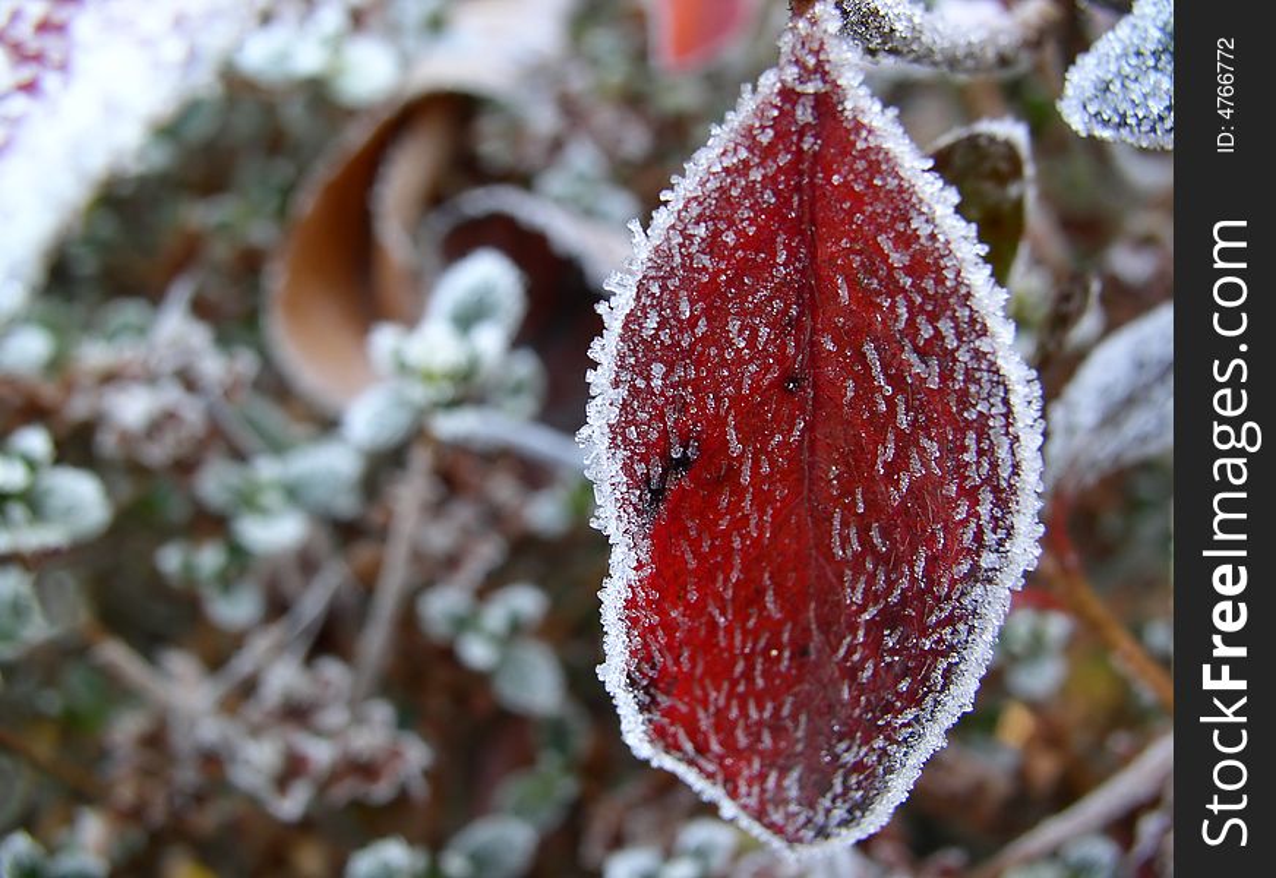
The dark spot on leaf at 669,476 is it farther from camera than the frost-covered stem at 391,575? (Y/N) N
What's the 3D distance the dark spot on leaf at 669,476 to the curled dry leaf at 357,250? 7.0 centimeters
Is the frost-covered plant sprig at 449,356 set back farther from the camera than the curled dry leaf at 357,250? (Y/N) N
The frost-covered stem at 391,575 to the spot at pixel 821,409, how far? 5.6 centimeters
